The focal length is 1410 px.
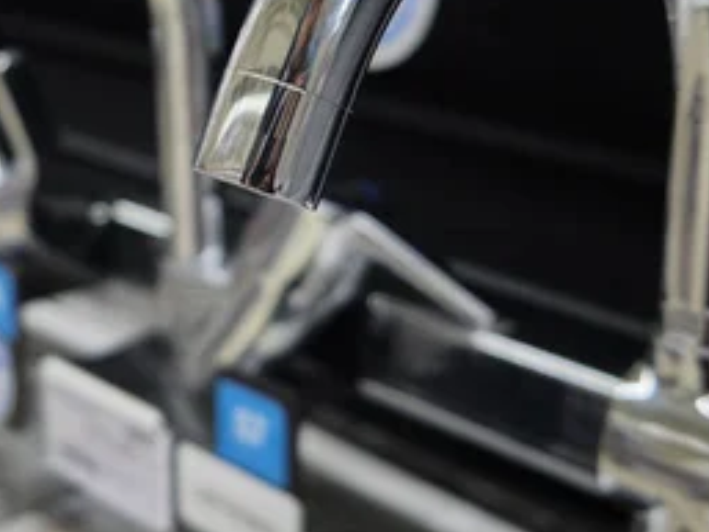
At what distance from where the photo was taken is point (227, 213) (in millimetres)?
771

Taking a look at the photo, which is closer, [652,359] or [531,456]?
[652,359]

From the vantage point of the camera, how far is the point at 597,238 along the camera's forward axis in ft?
2.45

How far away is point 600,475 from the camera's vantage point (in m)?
0.52

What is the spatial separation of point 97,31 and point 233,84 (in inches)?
27.8

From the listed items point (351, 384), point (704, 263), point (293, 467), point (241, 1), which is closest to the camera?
point (704, 263)

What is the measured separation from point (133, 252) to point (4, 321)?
156 millimetres

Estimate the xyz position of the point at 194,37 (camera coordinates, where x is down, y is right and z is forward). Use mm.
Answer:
(-104, -72, 634)

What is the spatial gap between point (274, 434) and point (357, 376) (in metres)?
0.12

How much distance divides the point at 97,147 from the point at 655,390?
0.62 m

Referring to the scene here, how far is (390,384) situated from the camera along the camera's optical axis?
2.30ft

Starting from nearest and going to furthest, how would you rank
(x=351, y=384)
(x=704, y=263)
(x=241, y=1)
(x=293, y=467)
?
(x=704, y=263) < (x=293, y=467) < (x=351, y=384) < (x=241, y=1)

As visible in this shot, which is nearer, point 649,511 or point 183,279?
point 649,511

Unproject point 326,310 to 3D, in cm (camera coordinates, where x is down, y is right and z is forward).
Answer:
(2, -1, 67)

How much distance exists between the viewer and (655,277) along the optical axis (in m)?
0.73

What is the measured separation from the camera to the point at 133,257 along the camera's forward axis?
0.89m

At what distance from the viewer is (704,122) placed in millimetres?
462

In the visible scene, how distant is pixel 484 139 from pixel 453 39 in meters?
0.06

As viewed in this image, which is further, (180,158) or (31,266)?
(31,266)

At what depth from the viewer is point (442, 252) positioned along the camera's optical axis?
830 mm

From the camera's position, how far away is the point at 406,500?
738mm

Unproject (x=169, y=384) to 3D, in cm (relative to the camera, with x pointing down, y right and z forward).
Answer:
(6, -9, 66)

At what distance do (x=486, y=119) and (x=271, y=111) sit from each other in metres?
0.47
